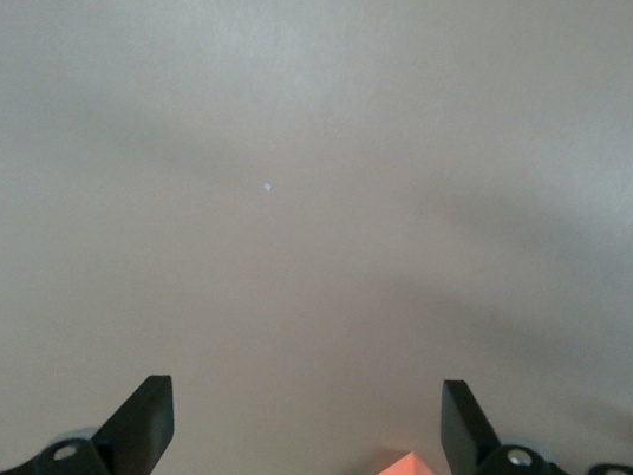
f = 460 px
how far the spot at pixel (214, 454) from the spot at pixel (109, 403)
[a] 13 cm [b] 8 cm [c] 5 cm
[a]
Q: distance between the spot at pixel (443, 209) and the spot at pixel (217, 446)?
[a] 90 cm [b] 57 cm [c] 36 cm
[c]
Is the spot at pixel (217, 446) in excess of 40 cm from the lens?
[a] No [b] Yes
[b]
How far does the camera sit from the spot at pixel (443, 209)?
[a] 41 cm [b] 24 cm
[a]
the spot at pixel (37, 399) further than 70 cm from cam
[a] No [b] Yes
[a]
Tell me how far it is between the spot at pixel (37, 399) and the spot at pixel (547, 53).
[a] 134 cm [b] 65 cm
[b]
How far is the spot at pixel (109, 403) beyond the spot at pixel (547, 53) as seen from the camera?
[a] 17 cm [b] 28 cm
[a]
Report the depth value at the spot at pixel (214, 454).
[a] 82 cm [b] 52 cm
[b]
